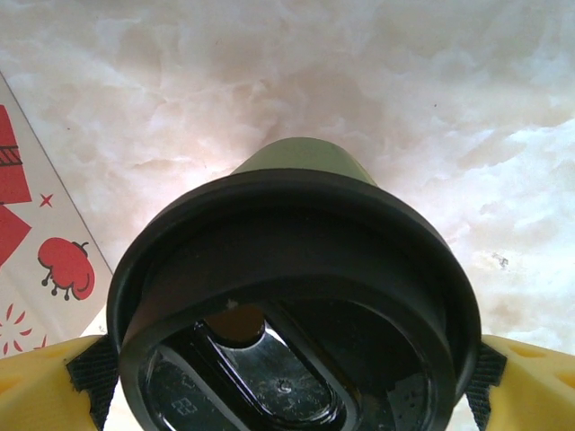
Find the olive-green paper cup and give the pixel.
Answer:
(301, 160)

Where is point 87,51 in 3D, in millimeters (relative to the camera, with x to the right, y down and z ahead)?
(-93, -78, 162)

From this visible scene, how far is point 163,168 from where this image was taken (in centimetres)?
18.4

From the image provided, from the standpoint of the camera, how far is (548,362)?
7.3cm

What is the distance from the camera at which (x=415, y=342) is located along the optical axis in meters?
0.072

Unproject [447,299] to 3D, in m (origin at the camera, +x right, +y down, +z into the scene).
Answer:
(0.038, 0.019, 0.084)

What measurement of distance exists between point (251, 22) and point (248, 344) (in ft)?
0.441

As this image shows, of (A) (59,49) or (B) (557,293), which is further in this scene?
(B) (557,293)

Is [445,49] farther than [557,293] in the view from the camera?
No

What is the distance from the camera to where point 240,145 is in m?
0.176

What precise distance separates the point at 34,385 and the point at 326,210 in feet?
0.218

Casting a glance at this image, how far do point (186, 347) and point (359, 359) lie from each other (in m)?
0.039

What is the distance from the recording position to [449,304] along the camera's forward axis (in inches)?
3.33

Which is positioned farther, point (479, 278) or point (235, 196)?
point (479, 278)

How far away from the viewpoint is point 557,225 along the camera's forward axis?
0.182 m

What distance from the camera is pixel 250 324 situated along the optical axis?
8.0cm

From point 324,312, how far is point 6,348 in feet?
0.478

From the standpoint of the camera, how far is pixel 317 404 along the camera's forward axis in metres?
0.088
